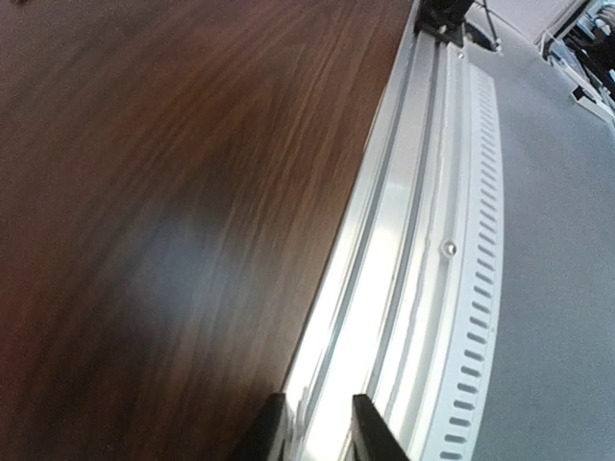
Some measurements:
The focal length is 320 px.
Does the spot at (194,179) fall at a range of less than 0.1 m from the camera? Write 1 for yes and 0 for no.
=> 0
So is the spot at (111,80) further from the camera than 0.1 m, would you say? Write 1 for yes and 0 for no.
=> 1
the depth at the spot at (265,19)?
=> Maybe 0.264 m.
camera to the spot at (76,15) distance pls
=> I'd estimate 0.212 m.
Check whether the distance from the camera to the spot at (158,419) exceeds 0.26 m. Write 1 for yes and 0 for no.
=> 0
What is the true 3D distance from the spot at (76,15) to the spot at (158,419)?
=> It's about 0.366 m.
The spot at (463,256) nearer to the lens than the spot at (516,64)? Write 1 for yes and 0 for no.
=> 1
